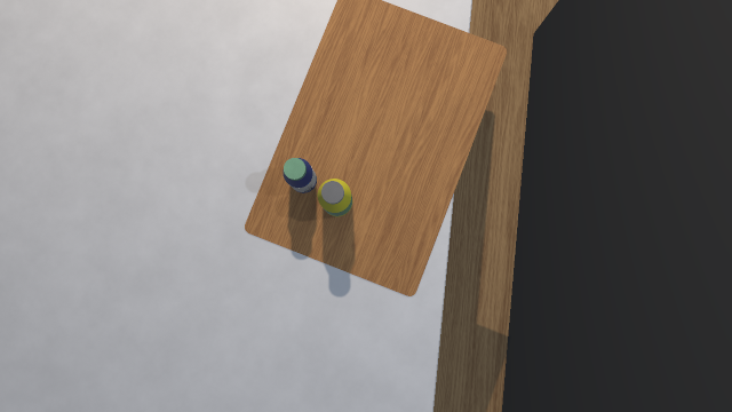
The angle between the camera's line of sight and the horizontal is 85 deg.
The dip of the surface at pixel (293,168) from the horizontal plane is 0 deg.
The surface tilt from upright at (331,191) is 90 deg.
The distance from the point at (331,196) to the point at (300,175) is 0.06 meters.
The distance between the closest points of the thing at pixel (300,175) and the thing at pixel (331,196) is 0.02 meters.
